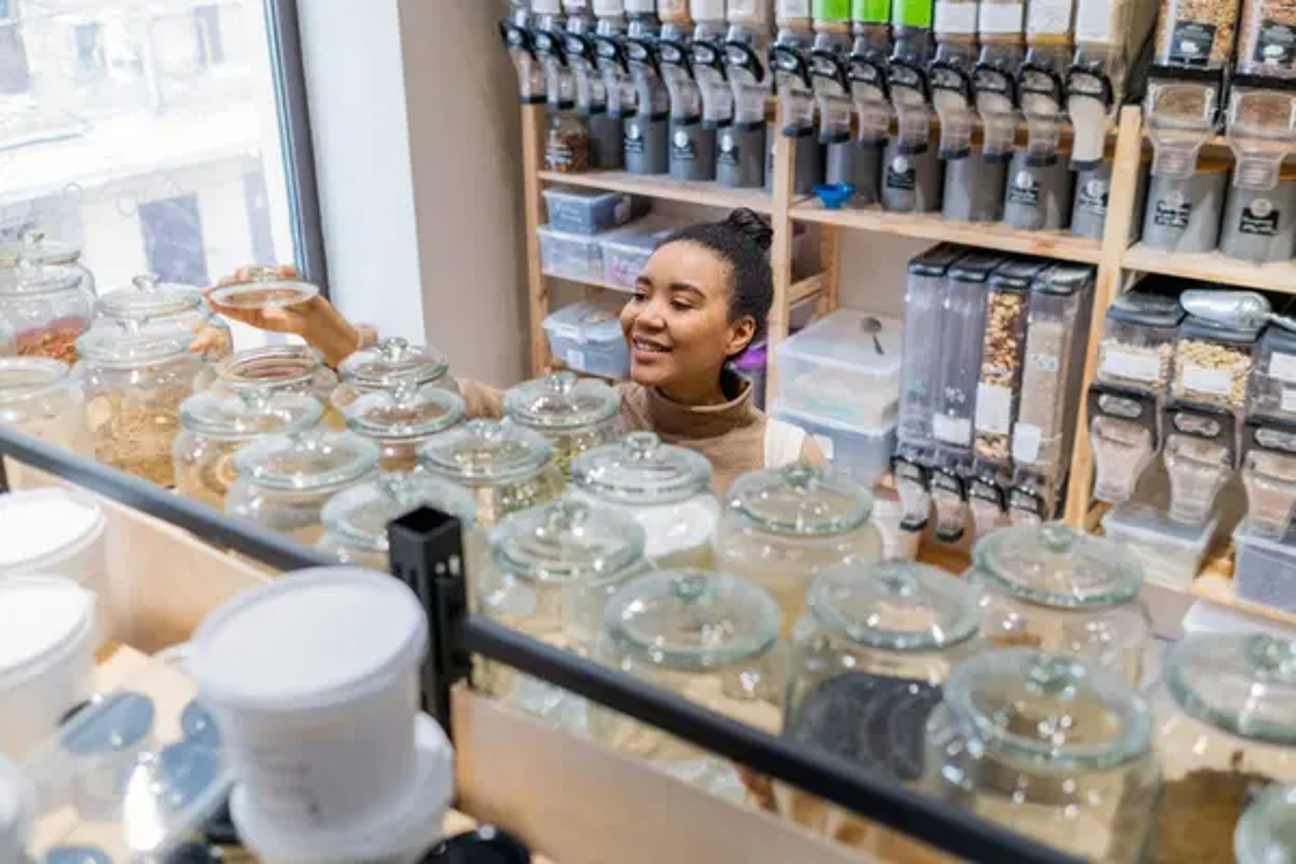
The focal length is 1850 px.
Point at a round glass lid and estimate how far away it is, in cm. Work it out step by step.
Position in the image: (692, 618)
Endpoints: (608, 616), (778, 623)
Size in the image = √((778 - 608)² + (623 - 616)²) = 170 px
Physical size ≈ 12.2 cm
Depth = focal length · physical size / size in the image = 1850 · 12.2 / 170 = 132.8 cm
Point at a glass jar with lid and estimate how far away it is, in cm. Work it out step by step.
Position in the image: (694, 664)
Endpoints: (692, 783), (694, 571)
Size in the image = √((694 - 692)² + (783 - 571)²) = 212 px
Physical size ≈ 15.1 cm
Depth = focal length · physical size / size in the image = 1850 · 15.1 / 212 = 131.8 cm
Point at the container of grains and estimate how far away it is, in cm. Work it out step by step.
Position in the image: (1063, 595)
Endpoints: (973, 554), (1150, 636)
Size in the image = √((1150 - 973)² + (636 - 554)²) = 195 px
Physical size ≈ 14.5 cm
Depth = focal length · physical size / size in the image = 1850 · 14.5 / 195 = 137.6 cm
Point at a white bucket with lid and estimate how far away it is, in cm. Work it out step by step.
Position in the image: (316, 694)
Endpoints: (314, 569), (316, 830)
Size in the image = √((316 - 314)² + (830 - 569)²) = 261 px
Physical size ≈ 16.8 cm
Depth = focal length · physical size / size in the image = 1850 · 16.8 / 261 = 119.1 cm
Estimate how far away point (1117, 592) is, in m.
1.36
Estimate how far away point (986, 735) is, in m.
1.20
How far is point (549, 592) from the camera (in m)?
1.42
